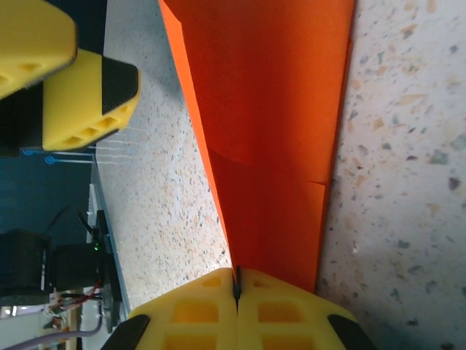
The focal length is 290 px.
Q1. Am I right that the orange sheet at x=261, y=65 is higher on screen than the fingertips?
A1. Yes.

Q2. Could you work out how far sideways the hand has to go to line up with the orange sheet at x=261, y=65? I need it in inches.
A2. 0.3 inches right.

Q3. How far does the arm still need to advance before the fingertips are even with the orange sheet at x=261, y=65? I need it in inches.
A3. 1.1 inches.

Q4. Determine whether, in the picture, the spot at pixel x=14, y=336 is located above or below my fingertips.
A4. Below.

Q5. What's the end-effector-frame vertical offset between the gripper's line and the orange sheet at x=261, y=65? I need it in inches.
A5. 2.5 inches up.

